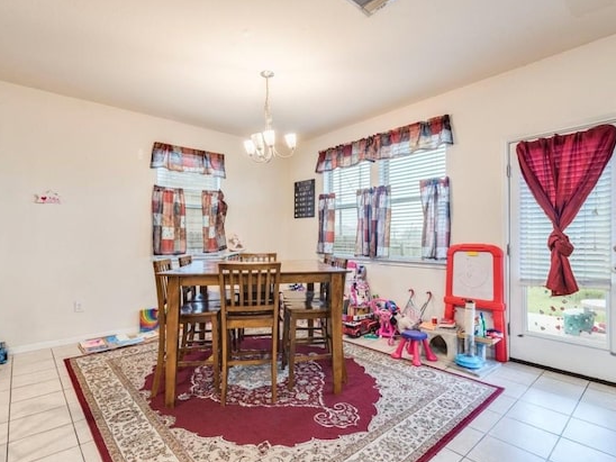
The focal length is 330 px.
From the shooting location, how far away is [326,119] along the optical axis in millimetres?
4277

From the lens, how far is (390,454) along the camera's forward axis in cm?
171

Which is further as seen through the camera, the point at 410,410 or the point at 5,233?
the point at 5,233

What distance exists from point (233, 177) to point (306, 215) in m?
1.25

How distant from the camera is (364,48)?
2.65 metres

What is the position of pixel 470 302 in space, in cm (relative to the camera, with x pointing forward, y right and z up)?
(292, 144, -64)

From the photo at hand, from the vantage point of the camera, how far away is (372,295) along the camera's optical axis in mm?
4173

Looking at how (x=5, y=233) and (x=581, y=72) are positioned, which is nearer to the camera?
(x=581, y=72)

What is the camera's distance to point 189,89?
3379mm

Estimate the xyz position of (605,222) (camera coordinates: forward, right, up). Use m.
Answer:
(2.54, 2.30, 0.07)

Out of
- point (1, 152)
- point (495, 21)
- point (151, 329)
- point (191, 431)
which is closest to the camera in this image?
point (191, 431)

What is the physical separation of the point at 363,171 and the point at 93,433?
372 centimetres

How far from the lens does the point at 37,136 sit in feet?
11.2

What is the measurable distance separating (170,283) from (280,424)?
3.68ft

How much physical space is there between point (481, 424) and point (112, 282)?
3835 millimetres

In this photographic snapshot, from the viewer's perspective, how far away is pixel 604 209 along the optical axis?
8.35ft

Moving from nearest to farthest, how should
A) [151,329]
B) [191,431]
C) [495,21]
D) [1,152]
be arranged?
[191,431] < [495,21] < [1,152] < [151,329]

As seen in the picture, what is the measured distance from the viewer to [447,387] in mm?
2470

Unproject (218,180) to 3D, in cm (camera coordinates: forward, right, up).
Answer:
(478, -129, 73)

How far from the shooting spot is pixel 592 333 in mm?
2602

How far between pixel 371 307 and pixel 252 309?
6.74 feet

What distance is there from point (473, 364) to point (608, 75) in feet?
8.22
